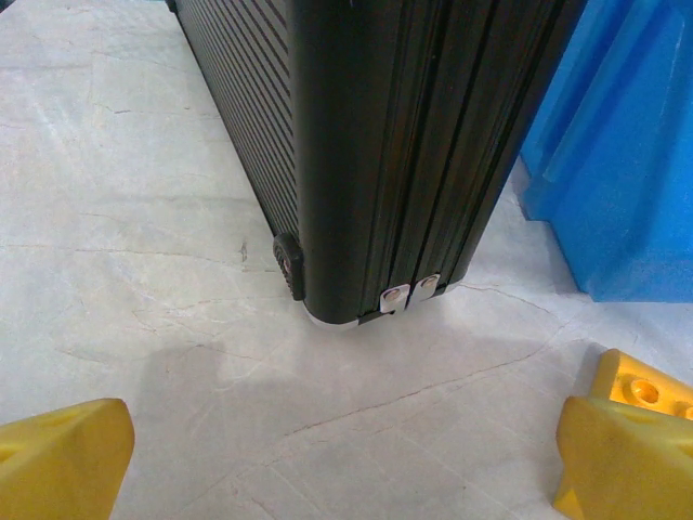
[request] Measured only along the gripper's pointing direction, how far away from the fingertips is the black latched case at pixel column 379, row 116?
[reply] 2.0 cm
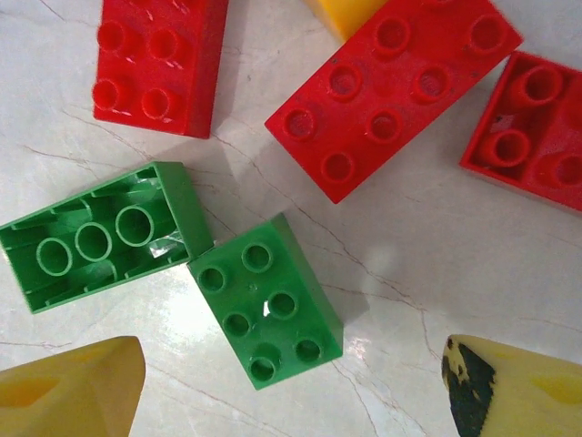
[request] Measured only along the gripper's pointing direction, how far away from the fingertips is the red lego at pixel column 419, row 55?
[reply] 3.6 cm
